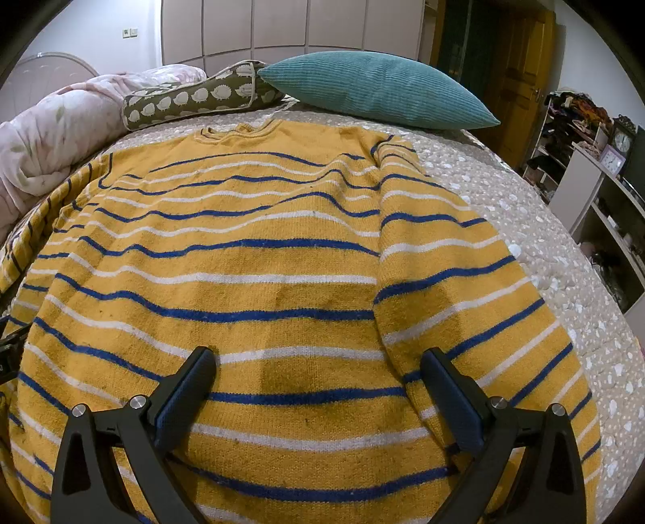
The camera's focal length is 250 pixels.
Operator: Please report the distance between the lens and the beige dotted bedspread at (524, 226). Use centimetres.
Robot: Depth: 20.3 centimetres.
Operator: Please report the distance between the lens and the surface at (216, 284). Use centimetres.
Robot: Depth: 12.9 centimetres.
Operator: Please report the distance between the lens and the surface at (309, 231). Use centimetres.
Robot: Depth: 14.8 centimetres.
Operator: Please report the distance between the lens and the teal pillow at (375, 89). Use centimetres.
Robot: Depth: 32.2 centimetres.
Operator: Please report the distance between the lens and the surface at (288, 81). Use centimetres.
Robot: Depth: 32.6 centimetres.
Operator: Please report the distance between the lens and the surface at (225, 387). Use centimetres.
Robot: Depth: 9.8 centimetres.
